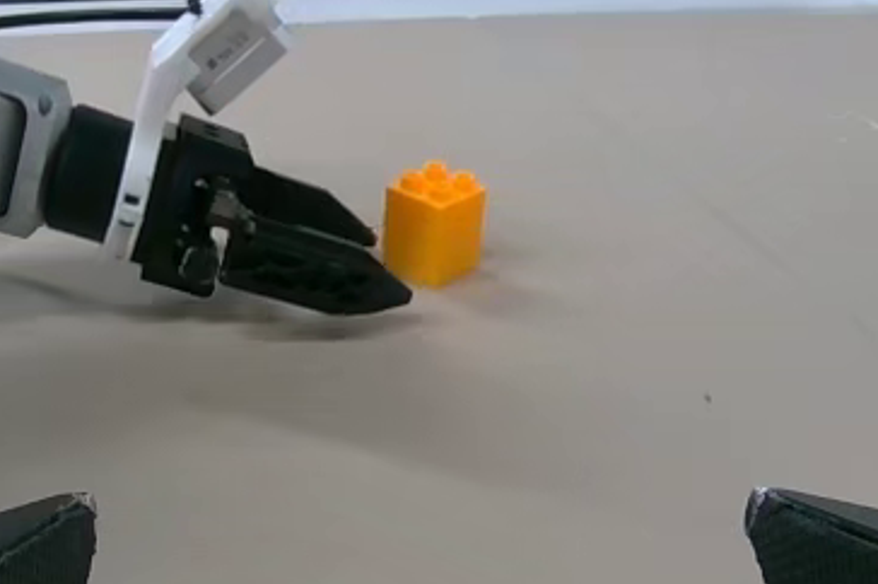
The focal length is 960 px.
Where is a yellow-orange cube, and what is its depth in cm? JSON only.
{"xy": [432, 215], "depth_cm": 38.8}
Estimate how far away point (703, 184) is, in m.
0.494
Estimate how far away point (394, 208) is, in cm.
39.9
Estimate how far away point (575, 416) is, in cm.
32.6
